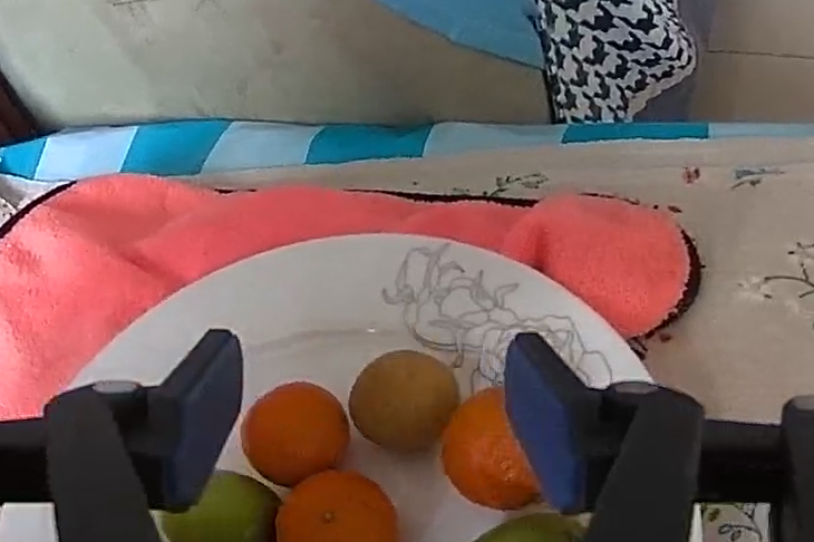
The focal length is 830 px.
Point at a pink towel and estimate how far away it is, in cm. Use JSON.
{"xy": [98, 252], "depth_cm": 29.7}
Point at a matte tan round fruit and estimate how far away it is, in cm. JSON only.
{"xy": [401, 398], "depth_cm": 20.6}
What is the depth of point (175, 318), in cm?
26.4
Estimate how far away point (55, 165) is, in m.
0.417
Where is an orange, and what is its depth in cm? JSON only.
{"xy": [339, 524], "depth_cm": 18.6}
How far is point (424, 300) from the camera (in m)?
0.241
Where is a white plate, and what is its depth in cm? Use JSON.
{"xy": [321, 308], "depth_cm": 25.3}
